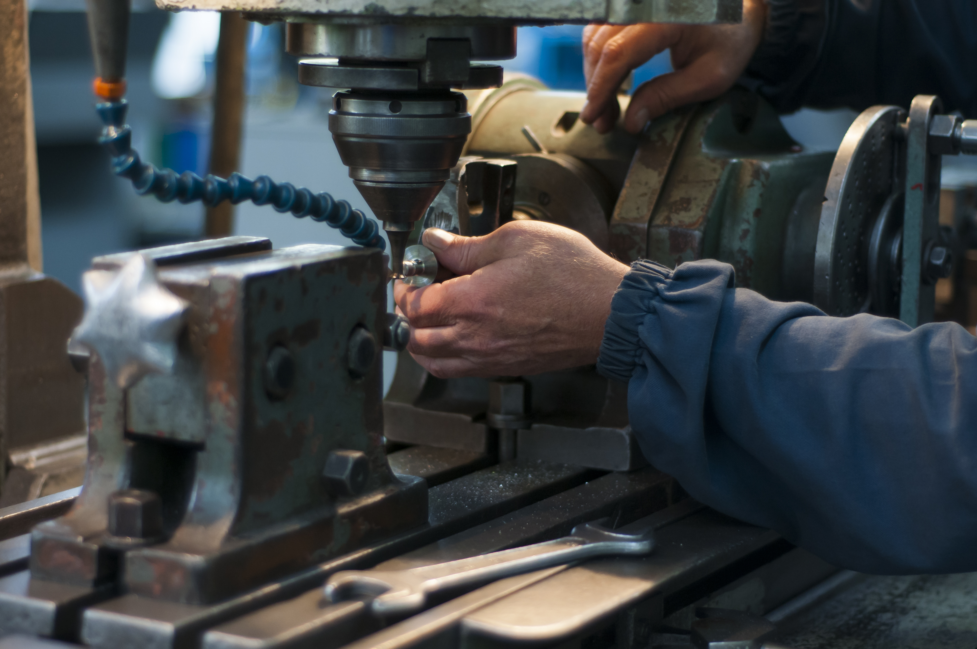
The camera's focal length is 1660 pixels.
The blue flexible coolant hose is it farther from camera than the metal disc at (855, 211)?
Answer: no
Depth reading at the elasticated cuff at (629, 319)? A rough figure will do.
Answer: 1106 mm
Judging from the image, how far is the milling machine head at (401, 105) from the blue flexible coolant hose at (228, 186)? A rough figure will do.
Answer: 125 mm
Depth of the open-end wrench at (481, 569) from the viewer? A rough figure will do.
Answer: 997 mm
Tell me the distance from the viewpoint to the milling machine head at (401, 105). A rough figure will do.
Answer: 1091 mm
Tell me if point (3, 93) is nearer to the camera than 2800 mm.
Answer: yes
camera to point (698, 415) distance pls
A rough figure will do.
Answer: 1082 mm
